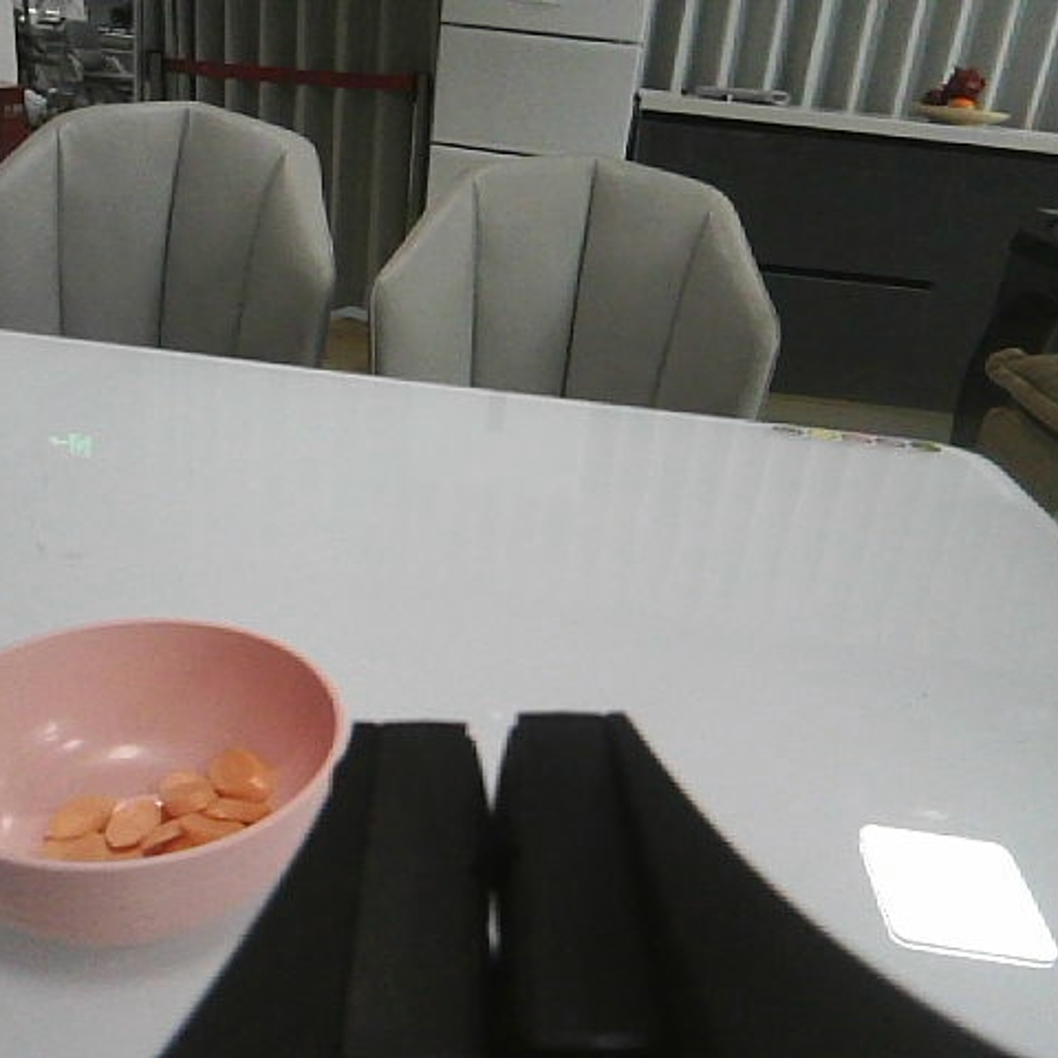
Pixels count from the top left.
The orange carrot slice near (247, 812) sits 38 centimetres from the camera.
